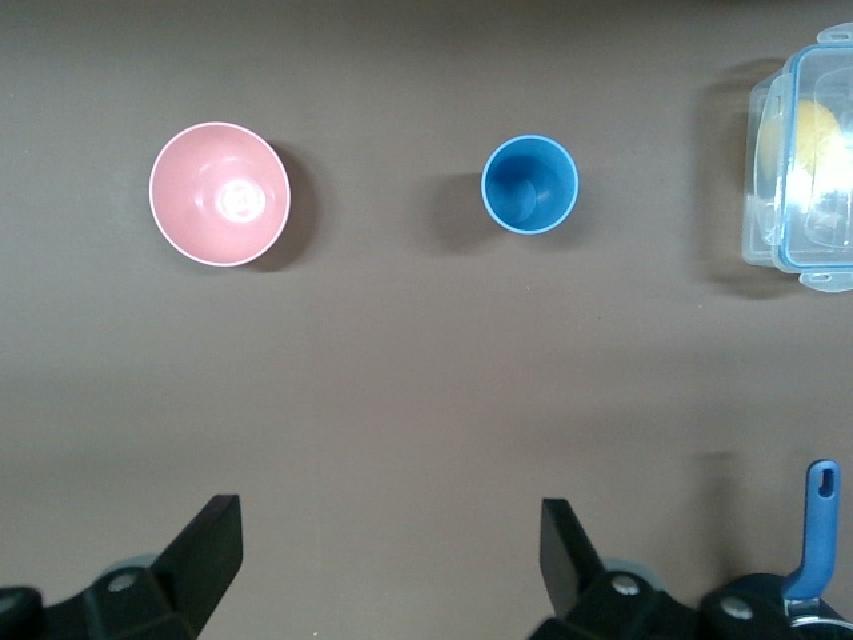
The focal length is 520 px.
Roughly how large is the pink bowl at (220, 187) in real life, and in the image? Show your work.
Real size ≈ 13.1 cm
Edges: (168, 143), (270, 245)
Apparent size = √((270 - 168)² + (245 - 143)²) = 144 px
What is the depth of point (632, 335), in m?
0.563
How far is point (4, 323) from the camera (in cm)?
56.1
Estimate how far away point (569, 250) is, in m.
0.552
